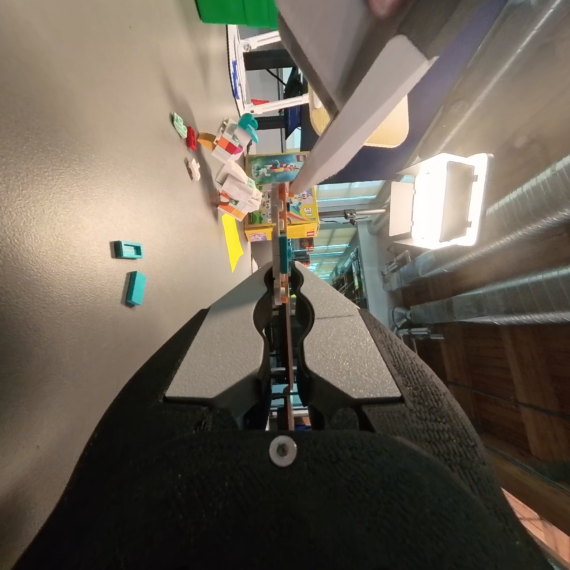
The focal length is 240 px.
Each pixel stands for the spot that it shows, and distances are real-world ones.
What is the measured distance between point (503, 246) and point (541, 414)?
6.006 feet

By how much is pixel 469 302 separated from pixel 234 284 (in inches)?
131.91

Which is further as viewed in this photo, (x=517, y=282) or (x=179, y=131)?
(x=517, y=282)

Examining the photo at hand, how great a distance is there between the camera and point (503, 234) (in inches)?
87.33

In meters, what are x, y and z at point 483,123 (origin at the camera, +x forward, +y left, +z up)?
(2.721, -2.261, 1.836)

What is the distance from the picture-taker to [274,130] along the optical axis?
3518 mm

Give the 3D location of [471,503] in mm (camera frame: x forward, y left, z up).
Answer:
(44, -34, -40)

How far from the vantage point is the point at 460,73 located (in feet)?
4.718

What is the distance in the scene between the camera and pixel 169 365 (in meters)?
0.073

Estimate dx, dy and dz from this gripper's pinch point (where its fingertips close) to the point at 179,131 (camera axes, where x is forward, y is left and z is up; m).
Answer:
(0.033, 0.082, 0.106)

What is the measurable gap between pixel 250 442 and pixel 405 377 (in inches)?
1.83

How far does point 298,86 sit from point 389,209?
3.784ft

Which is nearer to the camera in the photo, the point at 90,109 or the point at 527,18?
the point at 90,109

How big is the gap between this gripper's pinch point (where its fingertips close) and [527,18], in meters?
3.269

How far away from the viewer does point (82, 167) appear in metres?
0.096

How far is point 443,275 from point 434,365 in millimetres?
1622

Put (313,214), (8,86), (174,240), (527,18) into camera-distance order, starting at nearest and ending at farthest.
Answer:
(8,86)
(174,240)
(313,214)
(527,18)

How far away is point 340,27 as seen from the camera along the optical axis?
0.258 ft

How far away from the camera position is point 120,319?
4.38 inches

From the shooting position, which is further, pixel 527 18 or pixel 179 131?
pixel 527 18

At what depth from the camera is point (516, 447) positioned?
9.869ft

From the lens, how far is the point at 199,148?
0.772 ft

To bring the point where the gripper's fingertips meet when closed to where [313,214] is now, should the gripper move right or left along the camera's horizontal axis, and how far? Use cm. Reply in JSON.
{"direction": "right", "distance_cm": 5.4}

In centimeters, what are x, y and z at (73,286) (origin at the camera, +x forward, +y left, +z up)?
(8.8, 7.8, -0.1)

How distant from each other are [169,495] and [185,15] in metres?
0.350

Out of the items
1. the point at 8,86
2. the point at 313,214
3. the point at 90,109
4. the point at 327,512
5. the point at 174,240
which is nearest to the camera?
the point at 327,512

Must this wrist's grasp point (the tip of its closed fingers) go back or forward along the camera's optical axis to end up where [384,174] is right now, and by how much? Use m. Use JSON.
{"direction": "forward", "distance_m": 2.130}
